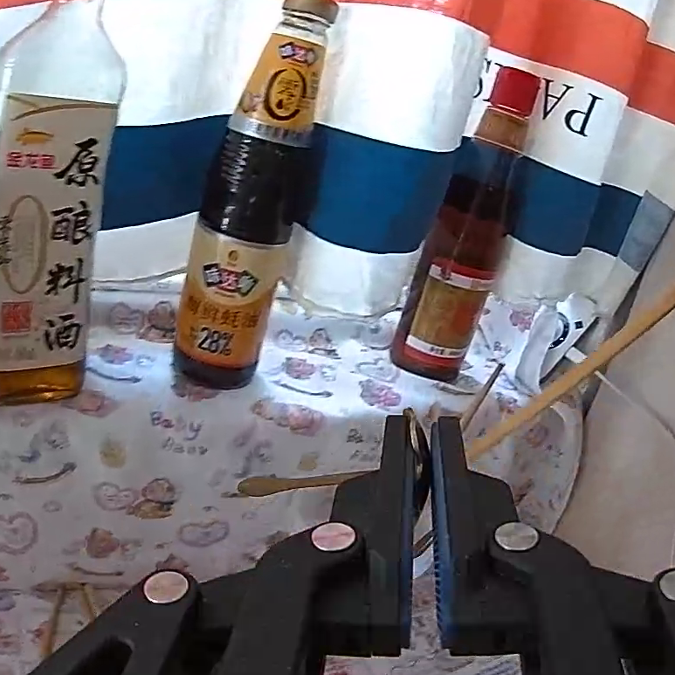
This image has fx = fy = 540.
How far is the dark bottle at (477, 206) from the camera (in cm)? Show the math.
Actual span ≈ 25.6 cm
Endpoints: (421, 374), (523, 70)
Span in pixels = √((523 - 421)² + (374 - 70)²) = 321 px
Distance = focal length × actual span / span in pixels = 540 × 25.6 / 321 = 43.1 cm
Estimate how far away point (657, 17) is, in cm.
40.0
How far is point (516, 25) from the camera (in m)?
0.39
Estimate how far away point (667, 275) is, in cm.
45.1
